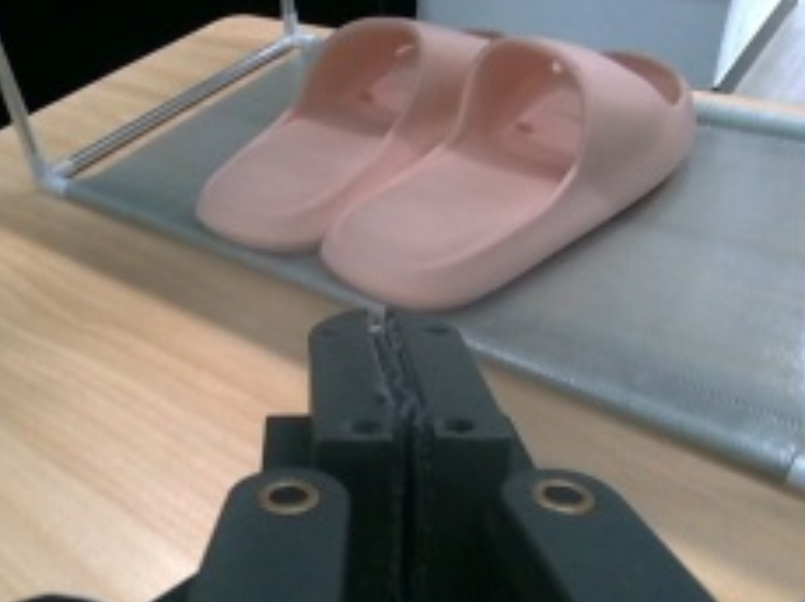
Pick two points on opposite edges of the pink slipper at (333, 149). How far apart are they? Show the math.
Actual size ≈ 15.9 cm
Edge pixels: (252, 245), (436, 29)
Size in pixels = √((436 - 252)² + (245 - 29)²) = 284 px
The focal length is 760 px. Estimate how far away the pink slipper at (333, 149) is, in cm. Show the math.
Distance = focal length · actual size / size in pixels = 760 · 15.9 / 284 = 42.5 cm
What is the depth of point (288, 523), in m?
0.07
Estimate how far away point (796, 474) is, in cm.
26.4
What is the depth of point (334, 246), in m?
0.37
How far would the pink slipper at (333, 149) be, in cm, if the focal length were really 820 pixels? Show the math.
Distance = focal length · actual size / size in pixels = 820 · 15.9 / 284 = 45.9 cm
